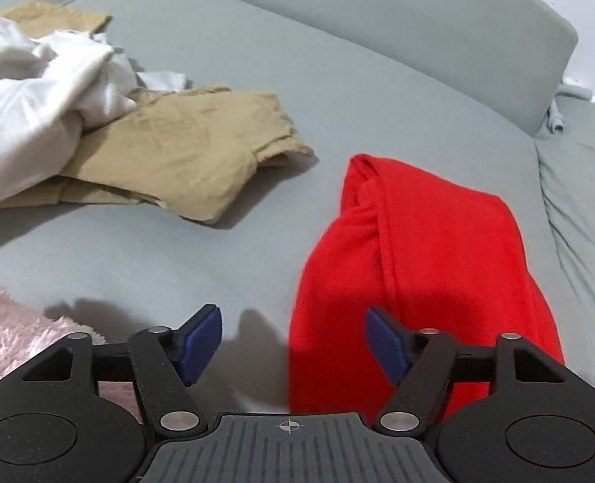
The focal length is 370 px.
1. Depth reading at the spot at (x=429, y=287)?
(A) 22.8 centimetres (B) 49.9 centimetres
A
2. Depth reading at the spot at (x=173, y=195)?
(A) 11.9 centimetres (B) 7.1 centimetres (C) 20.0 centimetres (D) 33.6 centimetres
C
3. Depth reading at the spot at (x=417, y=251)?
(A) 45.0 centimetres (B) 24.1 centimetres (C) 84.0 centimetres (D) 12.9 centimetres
B
